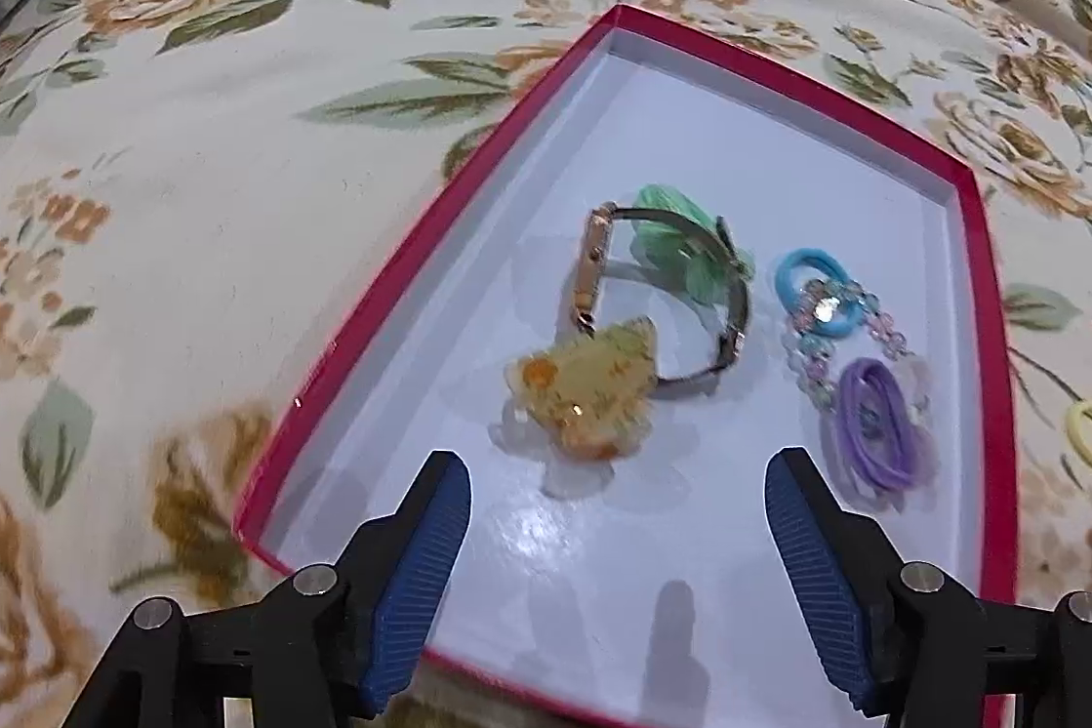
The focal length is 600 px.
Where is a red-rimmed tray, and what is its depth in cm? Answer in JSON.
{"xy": [989, 323], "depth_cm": 22.4}
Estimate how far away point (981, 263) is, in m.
0.25
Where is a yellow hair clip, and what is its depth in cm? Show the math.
Location: (594, 391)
Endpoints: (534, 419), (655, 377)
Apparent size = √((655 - 534)² + (419 - 377)²) = 128 px
True size ≈ 3.5 cm
Distance from the camera = focal length × true size / apparent size = 600 × 3.5 / 128 = 16.4 cm
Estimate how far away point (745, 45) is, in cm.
35.1
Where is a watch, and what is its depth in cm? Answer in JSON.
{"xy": [658, 294], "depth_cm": 21.7}
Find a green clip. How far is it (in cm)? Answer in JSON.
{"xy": [669, 240], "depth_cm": 21.4}
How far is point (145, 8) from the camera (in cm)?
28.8
